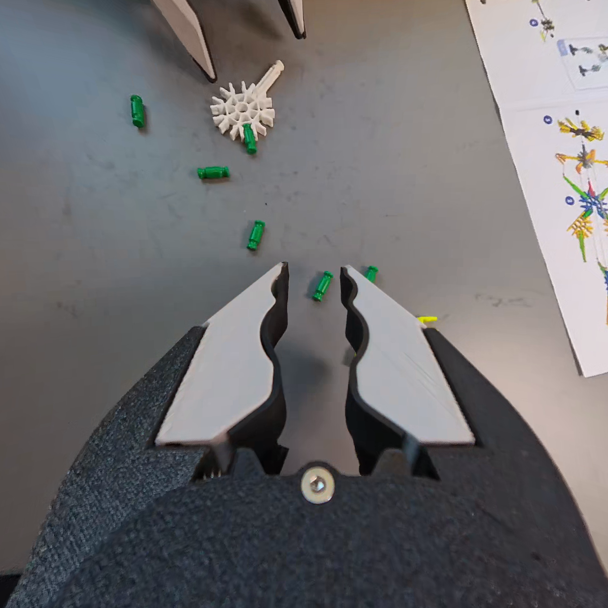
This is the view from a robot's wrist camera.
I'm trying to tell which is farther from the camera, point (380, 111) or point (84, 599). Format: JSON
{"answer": "point (380, 111)"}
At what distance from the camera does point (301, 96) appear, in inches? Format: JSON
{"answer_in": 7.4}
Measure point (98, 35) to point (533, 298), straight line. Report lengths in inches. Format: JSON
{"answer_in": 12.6}
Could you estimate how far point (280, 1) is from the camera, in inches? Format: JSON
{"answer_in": 6.8}
